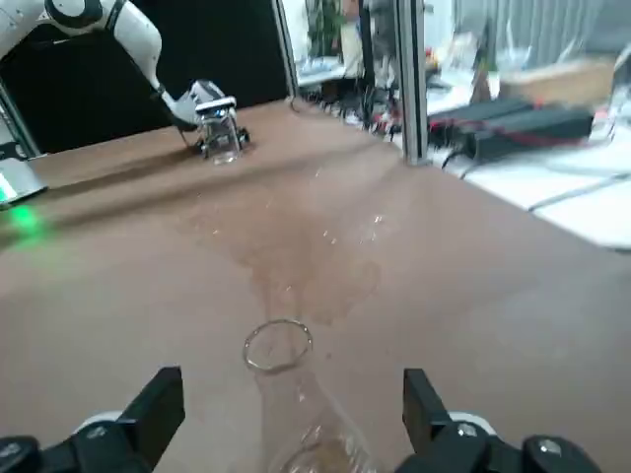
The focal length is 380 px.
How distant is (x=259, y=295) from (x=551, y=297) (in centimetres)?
32.5

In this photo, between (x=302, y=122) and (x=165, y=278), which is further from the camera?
(x=302, y=122)

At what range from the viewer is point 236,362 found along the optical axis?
1.262 ft

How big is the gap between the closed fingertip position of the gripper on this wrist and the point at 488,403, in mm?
217

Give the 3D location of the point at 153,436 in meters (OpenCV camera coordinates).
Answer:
(-0.050, 0.060, 0.115)

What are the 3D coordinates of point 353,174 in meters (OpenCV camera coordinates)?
(0.076, -0.132, 0.797)

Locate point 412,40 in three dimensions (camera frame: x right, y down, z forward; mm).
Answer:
(174, -358, 689)

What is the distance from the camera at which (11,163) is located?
1022mm

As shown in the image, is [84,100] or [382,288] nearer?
[382,288]

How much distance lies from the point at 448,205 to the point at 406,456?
0.42 m

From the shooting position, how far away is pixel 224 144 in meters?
1.06

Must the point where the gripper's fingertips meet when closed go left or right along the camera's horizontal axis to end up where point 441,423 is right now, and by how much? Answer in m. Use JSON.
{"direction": "right", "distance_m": 0.043}

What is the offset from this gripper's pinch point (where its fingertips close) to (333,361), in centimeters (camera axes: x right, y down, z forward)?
(2.5, 6.3, 20.9)

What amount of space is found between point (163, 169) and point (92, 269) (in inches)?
21.38

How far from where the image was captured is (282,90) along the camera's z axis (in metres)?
1.79

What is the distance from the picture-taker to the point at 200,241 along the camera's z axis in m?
0.64

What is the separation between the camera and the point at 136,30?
1.02 meters

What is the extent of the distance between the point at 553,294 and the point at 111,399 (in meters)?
0.46

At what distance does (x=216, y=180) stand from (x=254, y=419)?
691 mm

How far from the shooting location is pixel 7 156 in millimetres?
1015

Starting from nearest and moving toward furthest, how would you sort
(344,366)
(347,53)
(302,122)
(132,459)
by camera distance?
(132,459) < (344,366) < (302,122) < (347,53)

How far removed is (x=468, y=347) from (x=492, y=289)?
0.09m

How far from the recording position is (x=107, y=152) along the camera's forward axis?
1.46m

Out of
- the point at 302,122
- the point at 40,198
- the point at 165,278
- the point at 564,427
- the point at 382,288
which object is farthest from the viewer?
the point at 302,122

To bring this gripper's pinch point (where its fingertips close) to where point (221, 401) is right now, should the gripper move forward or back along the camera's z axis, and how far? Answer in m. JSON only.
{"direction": "forward", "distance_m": 0.189}

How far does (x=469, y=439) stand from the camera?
92mm

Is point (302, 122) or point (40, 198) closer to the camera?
point (40, 198)
